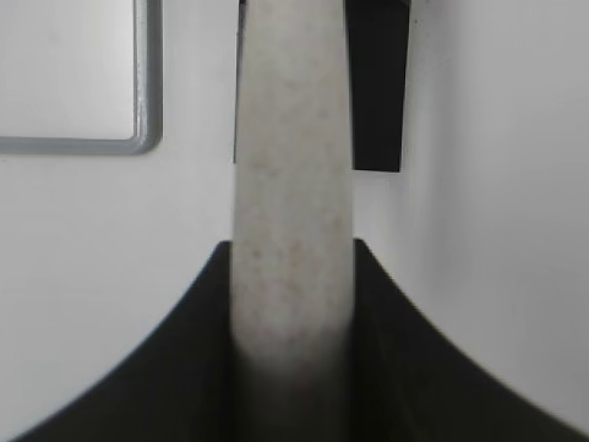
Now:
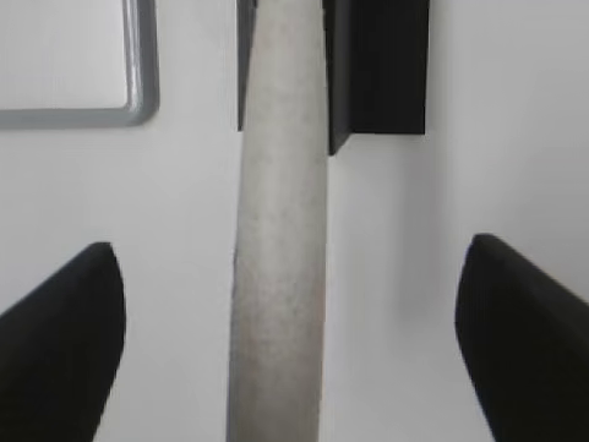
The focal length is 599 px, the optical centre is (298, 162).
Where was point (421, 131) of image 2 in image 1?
[398, 169]
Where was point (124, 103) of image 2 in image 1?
[130, 136]
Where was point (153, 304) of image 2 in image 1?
[149, 318]
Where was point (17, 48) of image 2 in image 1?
[33, 83]
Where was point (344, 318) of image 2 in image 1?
hidden
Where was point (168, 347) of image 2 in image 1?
hidden
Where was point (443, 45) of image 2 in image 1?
[417, 97]
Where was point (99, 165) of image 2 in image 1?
[104, 191]
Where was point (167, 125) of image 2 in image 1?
[168, 157]
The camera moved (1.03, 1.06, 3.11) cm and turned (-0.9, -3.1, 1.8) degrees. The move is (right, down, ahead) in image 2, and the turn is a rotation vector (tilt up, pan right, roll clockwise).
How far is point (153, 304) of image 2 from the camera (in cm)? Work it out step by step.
Same point in image 1: (149, 318)
Lens distortion: small
Without the rotation = (149, 318) rotated by (0.9, 3.1, -1.8) degrees = (188, 310)
Disparity in x = 188 - 153 = 35 px
Pixels from centre = 188 - 298 = -110 px
Depth = (focal length * move right - pixels from centre * move ahead) / disparity = (599 * 1.03 - (-110) * 3.11) / 35 = (616.97 - (-342.1)) / 35 = 959.07 / 35 = 27.4 cm
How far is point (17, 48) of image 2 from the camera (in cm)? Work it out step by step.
Same point in image 1: (33, 83)
Lens distortion: small
Without the rotation = (33, 83) rotated by (0.9, 3.1, -1.8) degrees = (68, 83)
Disparity in x = 68 - 17 = 51 px
Pixels from centre = 68 - 298 = -230 px
Depth = (focal length * move right - pixels from centre * move ahead) / disparity = (599 * 1.03 - (-230) * 3.11) / 51 = (616.97 - (-715.3)) / 51 = 1332.27 / 51 = 26.1 cm
